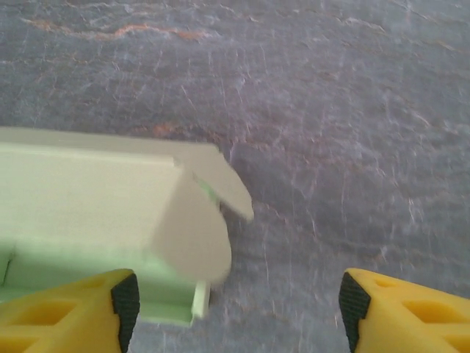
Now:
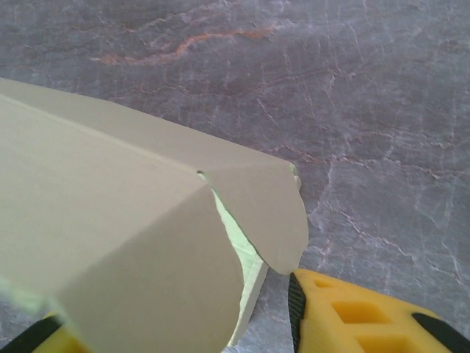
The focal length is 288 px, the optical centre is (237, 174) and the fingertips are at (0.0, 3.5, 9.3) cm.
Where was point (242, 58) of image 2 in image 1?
[174, 51]
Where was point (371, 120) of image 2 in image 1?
[268, 115]
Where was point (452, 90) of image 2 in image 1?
[323, 104]
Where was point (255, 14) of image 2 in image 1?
[190, 21]
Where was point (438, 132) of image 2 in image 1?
[312, 131]
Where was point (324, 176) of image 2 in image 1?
[227, 152]
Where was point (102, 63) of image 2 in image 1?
[34, 26]
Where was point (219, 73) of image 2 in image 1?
[151, 59]
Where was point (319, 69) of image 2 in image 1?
[234, 72]
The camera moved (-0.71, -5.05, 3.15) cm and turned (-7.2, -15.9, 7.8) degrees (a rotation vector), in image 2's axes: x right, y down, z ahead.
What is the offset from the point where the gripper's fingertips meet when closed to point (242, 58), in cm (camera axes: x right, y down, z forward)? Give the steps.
Match in image 1: (174, 51)
Lens distortion: small
With the camera's turn undone = (174, 51) rotated by (7.2, 15.9, -7.8) degrees = (234, 15)
Disparity in y = 15 - 58 = -43 px
Pixels from centre = 15 - 174 = -159 px
Depth = (focal length * move down - pixels from centre * move ahead) / disparity = (288 * (-5.05) - (-159) * 3.15) / (-43) = (-1454.4 - (-500.85)) / (-43) = -953.55 / (-43) = 22.2 cm
Right of the camera = (x - centre x) * depth / focal length = (242 - 237) * 22.2 / 288 = 0.4 cm
Down from the camera = (y - centre y) * depth / focal length = (58 - 174) * 22.2 / 288 = -8.9 cm
From the fingertips = (right, down, depth) - fingertips = (0.4, -8.9, 22.2) - (0.0, 3.5, 9.3) = (0.4, -12.4, 12.9) cm
Is that point where the fingertips would close? no
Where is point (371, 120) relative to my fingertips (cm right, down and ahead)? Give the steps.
Match in image 1: (268, 115)
Lens distortion: small
With the camera's turn undone = (268, 115) rotated by (7.2, 15.9, -7.8) degrees = (344, 60)
Disparity in y = 60 - 120 = -60 px
Pixels from centre = 60 - 174 = -114 px
Depth = (focal length * move down - pixels from centre * move ahead) / disparity = (288 * (-5.05) - (-114) * 3.15) / (-60) = (-1454.4 - (-359.1)) / (-60) = -1095.3 / (-60) = 18.3 cm
Right of the camera = (x - centre x) * depth / focal length = (371 - 237) * 18.3 / 288 = 8.5 cm
Down from the camera = (y - centre y) * depth / focal length = (120 - 174) * 18.3 / 288 = -3.4 cm
From the fingertips = (right, down, depth) - fingertips = (8.5, -3.4, 18.3) - (0.0, 3.5, 9.3) = (8.5, -6.9, 9.0) cm
Is that point where the fingertips would close? no
